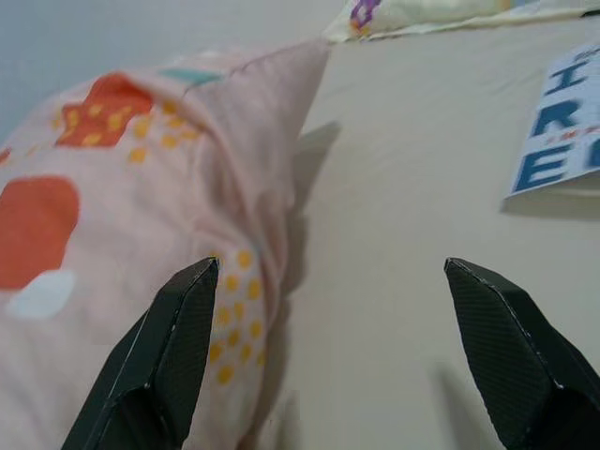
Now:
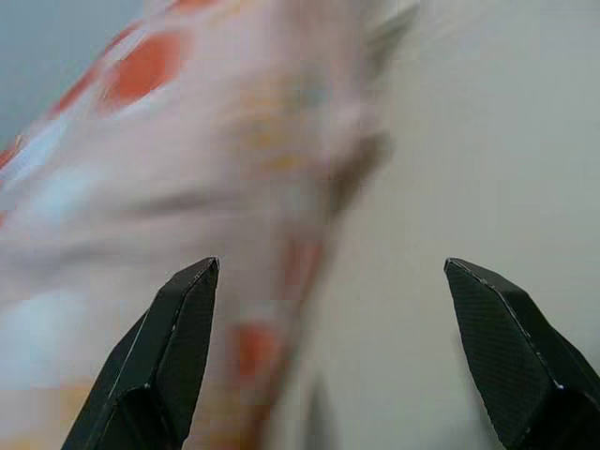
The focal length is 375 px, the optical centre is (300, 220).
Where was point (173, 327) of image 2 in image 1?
on the gripper
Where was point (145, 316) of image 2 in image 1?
on the gripper
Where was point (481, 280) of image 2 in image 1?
on the gripper
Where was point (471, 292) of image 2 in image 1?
on the gripper
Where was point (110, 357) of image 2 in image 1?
on the gripper
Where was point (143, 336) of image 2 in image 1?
on the gripper
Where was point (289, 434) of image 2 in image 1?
out of view
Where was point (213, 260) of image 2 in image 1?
on the gripper
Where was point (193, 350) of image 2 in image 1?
on the gripper
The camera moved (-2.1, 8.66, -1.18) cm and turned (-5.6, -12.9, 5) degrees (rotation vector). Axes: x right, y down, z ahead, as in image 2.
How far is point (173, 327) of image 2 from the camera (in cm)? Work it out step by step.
In image 1: it moves with the camera, so can't triangulate
Estimated depth: about 7.7 cm
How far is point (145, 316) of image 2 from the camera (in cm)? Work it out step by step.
In image 1: it moves with the camera, so can't triangulate
Estimated depth: about 8.1 cm
